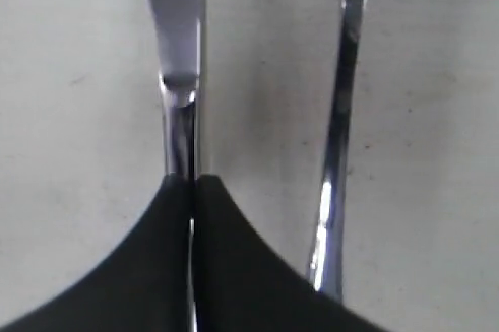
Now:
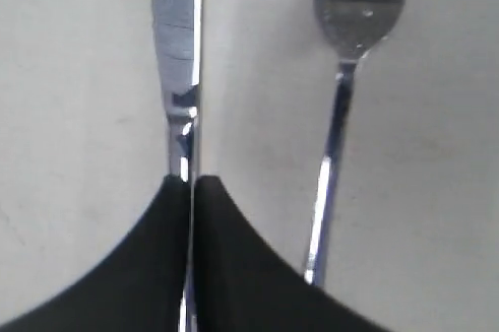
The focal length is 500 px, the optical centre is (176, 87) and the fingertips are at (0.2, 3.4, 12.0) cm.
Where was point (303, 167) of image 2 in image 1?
[305, 117]
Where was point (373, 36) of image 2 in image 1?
out of view
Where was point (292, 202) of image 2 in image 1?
[295, 161]
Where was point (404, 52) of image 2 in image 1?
out of view
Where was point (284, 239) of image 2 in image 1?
[288, 206]
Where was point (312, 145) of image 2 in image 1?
[315, 92]
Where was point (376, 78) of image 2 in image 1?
[386, 4]
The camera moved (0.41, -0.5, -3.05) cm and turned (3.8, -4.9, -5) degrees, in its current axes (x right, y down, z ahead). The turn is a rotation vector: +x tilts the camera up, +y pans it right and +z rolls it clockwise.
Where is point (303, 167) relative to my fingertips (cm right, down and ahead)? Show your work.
In image 1: (305, 117)
Lens distortion: small
With the camera's turn undone = (305, 117) rotated by (-3.8, 4.9, 5) degrees = (348, 165)
Shift in x = 348 − 303 = 45 px
Pixels from centre = 348 − 176 = 172 px
Depth = (focal length × move right − pixels from centre × move ahead) ÷ shift = (500 × 0.41 − 172 × (-3.05)) ÷ 45 = (205 − (-524.6)) ÷ 45 = 729.6 ÷ 45 = 16.2 cm
Right of the camera = (x − centre x) × depth ÷ focal length = (303 − 176) × 16.2 ÷ 500 = 4.1 cm
Down from the camera = (y − centre y) × depth ÷ focal length = (167 − 87) × 16.2 ÷ 500 = 2.6 cm
From the fingertips = (right, down, depth) − fingertips = (4.1, 2.6, 16.2) − (0.2, 3.4, 12.0) = (3.9, -0.8, 4.2) cm
Would closing now pinch that exact spot? no
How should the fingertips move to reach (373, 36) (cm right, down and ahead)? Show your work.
In image 1: out of view, so can't triangulate
Depth by eye ≈ 15.2 cm
Right of the camera = (x − centre x) × depth ÷ focal length = (373 − 176) × 15.2 ÷ 500 = 6.0 cm
Down from the camera = (y − centre y) × depth ÷ focal length = (36 − 87) × 15.2 ÷ 500 = -1.6 cm
From the fingertips = (right, down, depth) − fingertips = (6.0, -1.6, 15.2) − (0.2, 3.4, 12.0) = (5.8, -5.0, 3.2) cm
Would closing now pinch that exact spot? no
